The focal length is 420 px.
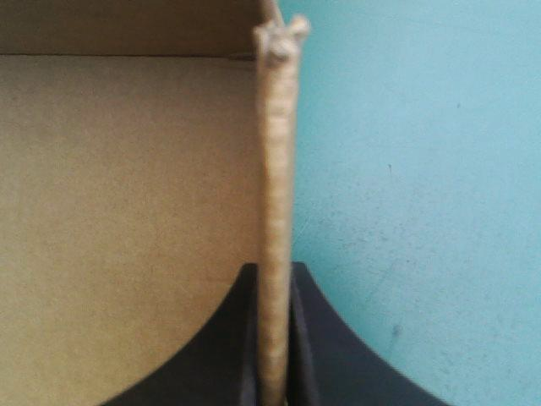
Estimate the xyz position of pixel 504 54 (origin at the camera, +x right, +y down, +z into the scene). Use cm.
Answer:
(22.7, -12.5, 40.8)

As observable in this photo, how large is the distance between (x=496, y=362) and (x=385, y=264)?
110mm

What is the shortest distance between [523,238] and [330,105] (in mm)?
209

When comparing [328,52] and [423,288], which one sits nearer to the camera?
[423,288]

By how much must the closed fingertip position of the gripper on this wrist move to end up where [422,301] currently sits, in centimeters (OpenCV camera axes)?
(12.7, 6.7, 23.2)

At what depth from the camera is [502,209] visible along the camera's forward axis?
36.5cm

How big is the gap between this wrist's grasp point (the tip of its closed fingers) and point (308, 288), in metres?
0.021

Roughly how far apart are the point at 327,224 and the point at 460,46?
0.730 ft

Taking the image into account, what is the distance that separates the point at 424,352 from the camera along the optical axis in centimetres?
34.2

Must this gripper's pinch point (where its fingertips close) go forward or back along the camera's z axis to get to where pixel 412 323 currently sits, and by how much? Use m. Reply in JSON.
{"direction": "forward", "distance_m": 0.228}

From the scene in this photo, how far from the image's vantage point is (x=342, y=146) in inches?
16.12

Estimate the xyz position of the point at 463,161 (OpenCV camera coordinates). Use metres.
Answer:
(0.177, -0.020, 0.383)

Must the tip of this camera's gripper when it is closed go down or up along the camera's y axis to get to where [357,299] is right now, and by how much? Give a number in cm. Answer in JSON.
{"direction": "down", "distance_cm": 6.8}

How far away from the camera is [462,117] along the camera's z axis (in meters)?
0.396

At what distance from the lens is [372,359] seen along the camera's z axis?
0.241 feet

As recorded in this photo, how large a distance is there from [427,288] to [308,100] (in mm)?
212

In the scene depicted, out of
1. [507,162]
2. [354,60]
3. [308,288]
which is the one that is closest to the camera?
[308,288]

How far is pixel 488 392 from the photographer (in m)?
0.326

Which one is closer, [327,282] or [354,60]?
[327,282]

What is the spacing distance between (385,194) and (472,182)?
7.7 cm

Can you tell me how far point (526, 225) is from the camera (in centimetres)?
35.7

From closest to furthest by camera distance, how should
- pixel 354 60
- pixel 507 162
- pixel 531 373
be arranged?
1. pixel 531 373
2. pixel 507 162
3. pixel 354 60

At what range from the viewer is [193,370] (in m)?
0.069

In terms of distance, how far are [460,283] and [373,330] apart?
3.25 inches

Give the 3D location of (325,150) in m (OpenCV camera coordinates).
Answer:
(0.055, -0.033, 0.412)

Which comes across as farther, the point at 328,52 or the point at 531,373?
the point at 328,52

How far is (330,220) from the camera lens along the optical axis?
390mm
